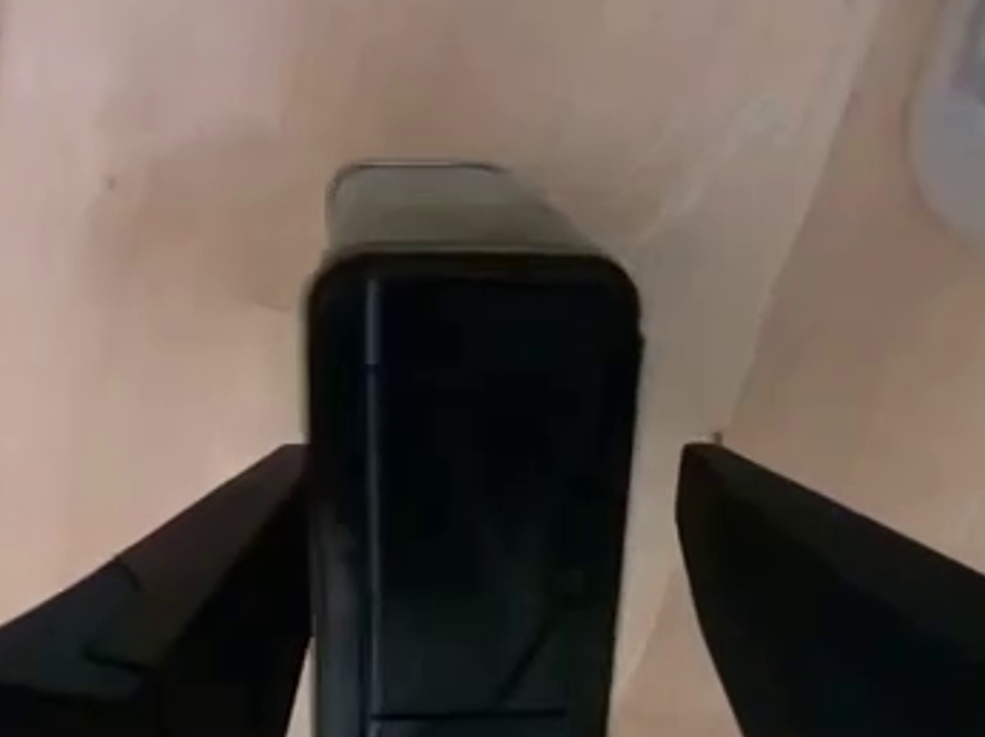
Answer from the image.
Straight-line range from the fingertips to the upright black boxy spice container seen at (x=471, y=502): 2.3 centimetres.
